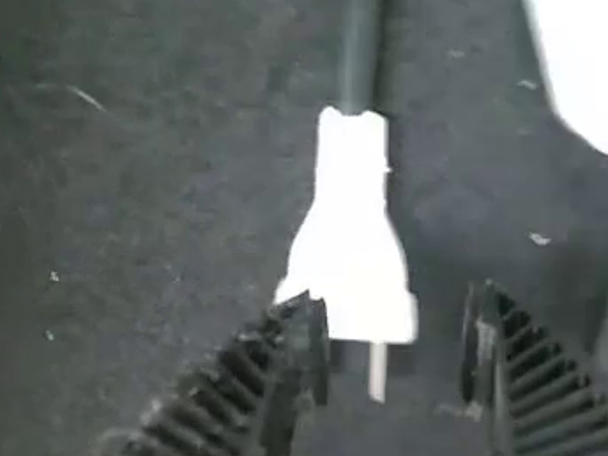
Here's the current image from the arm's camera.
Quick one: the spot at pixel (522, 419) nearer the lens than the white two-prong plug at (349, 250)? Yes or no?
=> Yes
